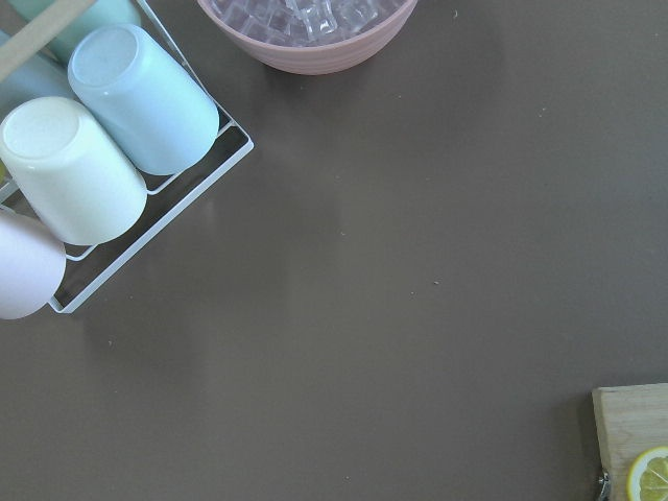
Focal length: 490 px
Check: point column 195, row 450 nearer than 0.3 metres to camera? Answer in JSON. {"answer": false}
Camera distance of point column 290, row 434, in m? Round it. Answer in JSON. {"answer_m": 0.40}
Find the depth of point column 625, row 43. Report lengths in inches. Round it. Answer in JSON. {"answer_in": 17}
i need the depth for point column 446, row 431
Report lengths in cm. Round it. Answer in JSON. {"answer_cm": 39}
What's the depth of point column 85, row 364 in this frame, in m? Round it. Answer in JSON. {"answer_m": 0.42}
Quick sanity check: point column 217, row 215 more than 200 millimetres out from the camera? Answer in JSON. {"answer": true}
